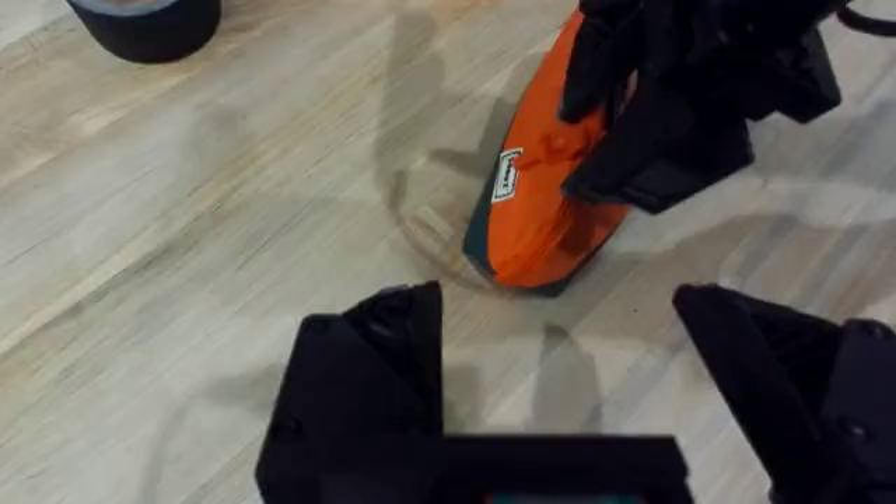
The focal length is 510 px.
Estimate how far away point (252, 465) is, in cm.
30.6
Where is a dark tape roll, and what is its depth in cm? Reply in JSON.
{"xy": [150, 32], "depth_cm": 33.8}
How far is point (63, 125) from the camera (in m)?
0.344
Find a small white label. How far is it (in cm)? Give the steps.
Position in the image: (506, 181)
Edges: (502, 201), (511, 150)
Apparent size = √((511 − 502)² + (201 − 150)²) = 52 px
Real size ≈ 3.6 cm
Depth = focal length × real size / apparent size = 510 × 3.6 / 52 = 35.3 cm
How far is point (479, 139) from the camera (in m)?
0.389
